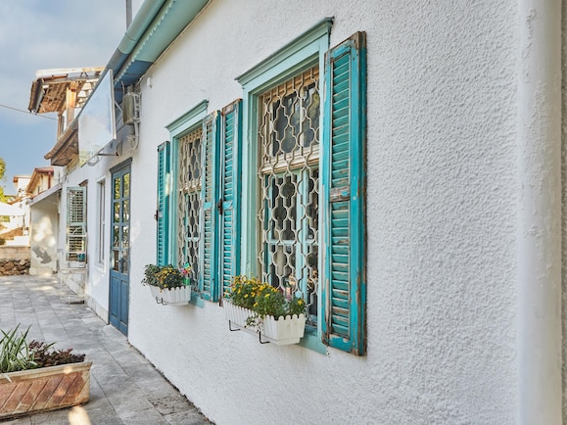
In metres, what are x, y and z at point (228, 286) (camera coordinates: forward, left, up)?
(3.63, 0.40, -0.54)

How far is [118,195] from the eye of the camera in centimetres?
786

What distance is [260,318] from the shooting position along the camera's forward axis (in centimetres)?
267

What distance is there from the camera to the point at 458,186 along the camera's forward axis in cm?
176

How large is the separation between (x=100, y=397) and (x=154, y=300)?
131cm

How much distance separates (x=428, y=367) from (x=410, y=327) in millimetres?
167

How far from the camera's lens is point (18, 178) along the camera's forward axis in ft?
102

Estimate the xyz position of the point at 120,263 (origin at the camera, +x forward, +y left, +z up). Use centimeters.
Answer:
(757, 248, -79)

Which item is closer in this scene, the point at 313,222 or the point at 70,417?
the point at 313,222

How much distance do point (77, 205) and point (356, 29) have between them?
10.5 meters

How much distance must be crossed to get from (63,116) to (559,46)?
1610 centimetres

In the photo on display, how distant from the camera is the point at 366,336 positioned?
2.21 m

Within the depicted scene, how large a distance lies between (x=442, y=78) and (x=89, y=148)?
23.0 feet

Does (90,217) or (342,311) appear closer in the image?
(342,311)

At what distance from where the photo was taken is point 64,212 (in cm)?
1410

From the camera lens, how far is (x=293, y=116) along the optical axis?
3103mm

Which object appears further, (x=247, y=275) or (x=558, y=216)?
(x=247, y=275)

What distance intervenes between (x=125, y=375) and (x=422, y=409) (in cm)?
414

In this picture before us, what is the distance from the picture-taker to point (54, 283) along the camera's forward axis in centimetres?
1428

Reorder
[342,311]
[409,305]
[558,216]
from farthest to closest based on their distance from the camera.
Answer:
[342,311]
[409,305]
[558,216]

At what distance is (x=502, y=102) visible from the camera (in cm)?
159

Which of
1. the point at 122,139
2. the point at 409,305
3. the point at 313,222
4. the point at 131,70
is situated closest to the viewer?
the point at 409,305

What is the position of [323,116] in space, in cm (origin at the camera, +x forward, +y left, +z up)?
(253, -21, 49)
